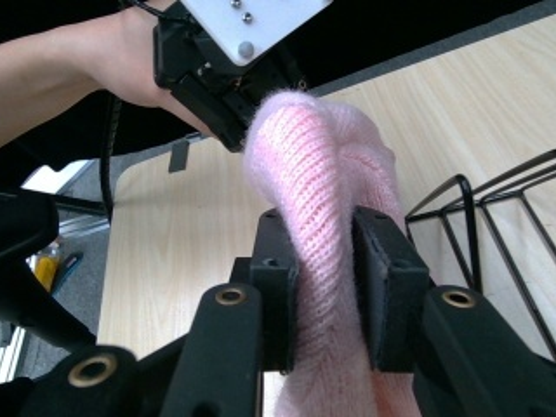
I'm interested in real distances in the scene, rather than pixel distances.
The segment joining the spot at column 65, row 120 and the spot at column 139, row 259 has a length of 1005 millimetres.
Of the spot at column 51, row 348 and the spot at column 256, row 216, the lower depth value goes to the spot at column 256, row 216.
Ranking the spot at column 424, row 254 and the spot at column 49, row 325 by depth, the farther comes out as the spot at column 49, row 325.
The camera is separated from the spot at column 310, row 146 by 88 millimetres.
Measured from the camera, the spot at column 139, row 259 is 388 millimetres away.
